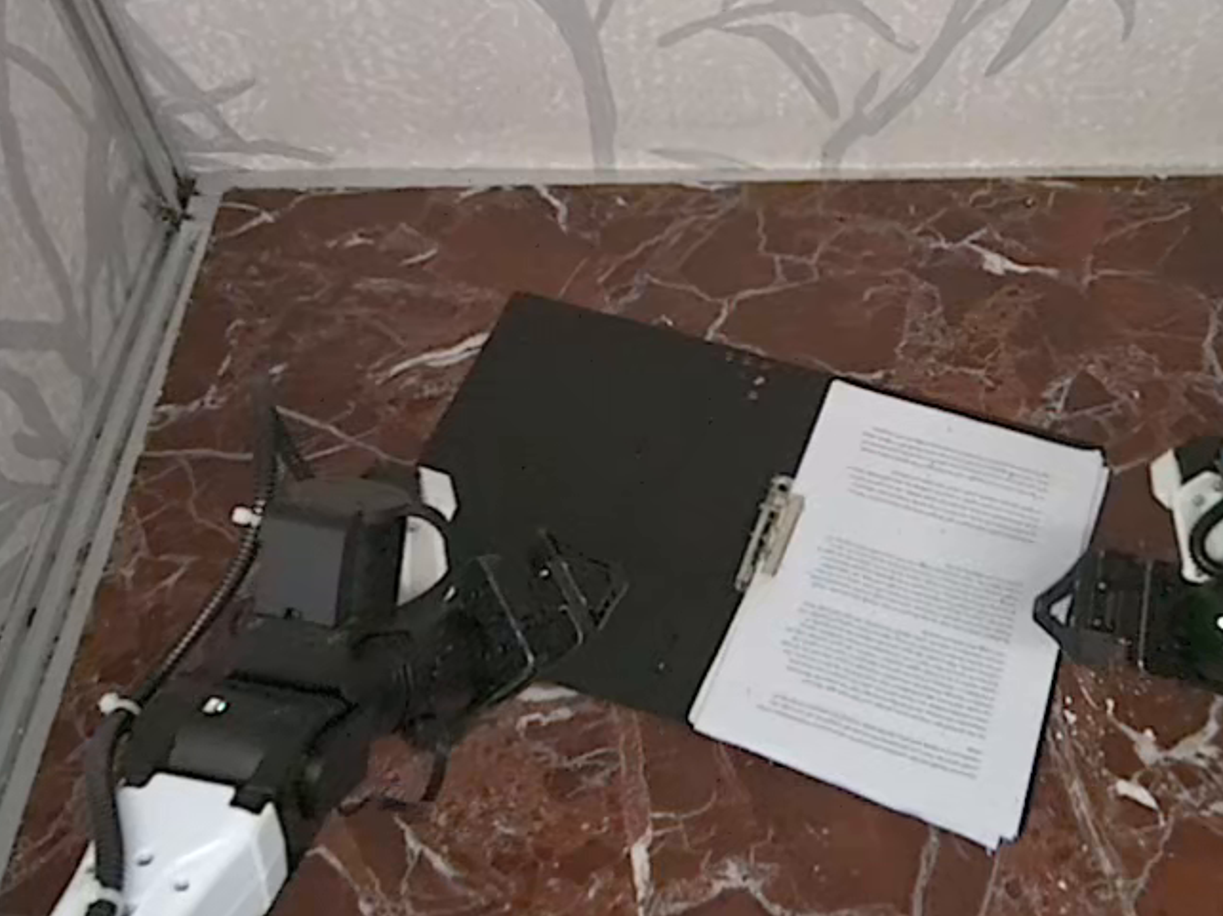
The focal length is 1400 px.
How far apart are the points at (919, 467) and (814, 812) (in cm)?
26.7
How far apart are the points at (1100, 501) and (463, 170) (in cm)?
63.3
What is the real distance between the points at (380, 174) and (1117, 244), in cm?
65.8
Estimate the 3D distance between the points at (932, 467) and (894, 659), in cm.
15.8
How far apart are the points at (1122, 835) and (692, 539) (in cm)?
34.7
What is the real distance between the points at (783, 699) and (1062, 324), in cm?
39.9
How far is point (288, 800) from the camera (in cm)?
56.4
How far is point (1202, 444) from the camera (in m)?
0.839
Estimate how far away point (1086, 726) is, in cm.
92.5
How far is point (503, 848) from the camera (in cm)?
87.2
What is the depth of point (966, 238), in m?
1.200
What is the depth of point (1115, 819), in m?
0.890
